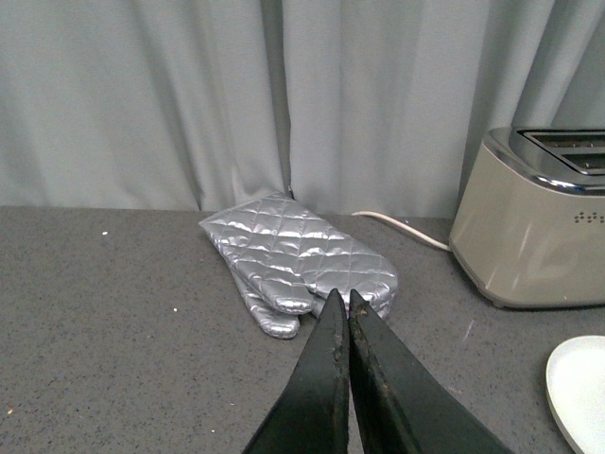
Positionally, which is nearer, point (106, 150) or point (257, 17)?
point (257, 17)

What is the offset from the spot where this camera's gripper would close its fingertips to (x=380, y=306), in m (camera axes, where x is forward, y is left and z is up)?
(0.314, -0.076, -0.064)

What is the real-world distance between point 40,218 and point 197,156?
27.1cm

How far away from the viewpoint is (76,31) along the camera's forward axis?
0.463 meters

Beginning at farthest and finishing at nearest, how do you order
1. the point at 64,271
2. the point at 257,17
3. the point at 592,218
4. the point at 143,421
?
the point at 64,271
the point at 257,17
the point at 592,218
the point at 143,421

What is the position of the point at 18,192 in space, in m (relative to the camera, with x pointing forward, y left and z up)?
(0.605, 0.459, 0.065)

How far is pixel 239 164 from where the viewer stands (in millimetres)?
574

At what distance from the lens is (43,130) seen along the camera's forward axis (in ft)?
1.775

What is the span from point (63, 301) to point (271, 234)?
268 millimetres

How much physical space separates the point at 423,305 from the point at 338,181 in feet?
0.769

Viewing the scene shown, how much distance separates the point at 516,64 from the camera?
47.5 centimetres

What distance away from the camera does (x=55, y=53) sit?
0.478 m

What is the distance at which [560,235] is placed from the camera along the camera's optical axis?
0.387m

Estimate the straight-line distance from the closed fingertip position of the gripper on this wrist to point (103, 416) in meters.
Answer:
0.335

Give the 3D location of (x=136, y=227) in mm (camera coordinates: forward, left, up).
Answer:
(580, 255, 8)

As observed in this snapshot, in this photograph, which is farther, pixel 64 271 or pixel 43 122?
pixel 43 122

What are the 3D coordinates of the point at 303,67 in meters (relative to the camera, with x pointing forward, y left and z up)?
(0.474, -0.002, 0.208)

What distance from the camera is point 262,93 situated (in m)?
0.505

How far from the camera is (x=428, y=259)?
0.540 m

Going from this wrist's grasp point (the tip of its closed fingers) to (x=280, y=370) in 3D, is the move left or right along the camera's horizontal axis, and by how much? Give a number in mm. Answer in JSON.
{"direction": "left", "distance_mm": 33}

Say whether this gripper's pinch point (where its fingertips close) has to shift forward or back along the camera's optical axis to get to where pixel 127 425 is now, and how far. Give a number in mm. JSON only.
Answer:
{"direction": "forward", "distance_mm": 229}

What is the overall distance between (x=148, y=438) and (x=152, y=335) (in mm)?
116

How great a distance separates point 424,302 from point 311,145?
26.5 centimetres

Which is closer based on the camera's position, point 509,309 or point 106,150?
point 509,309

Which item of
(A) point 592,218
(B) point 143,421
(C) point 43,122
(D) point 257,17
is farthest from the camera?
(C) point 43,122

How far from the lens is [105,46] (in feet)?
1.552

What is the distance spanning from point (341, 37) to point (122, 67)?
286 mm
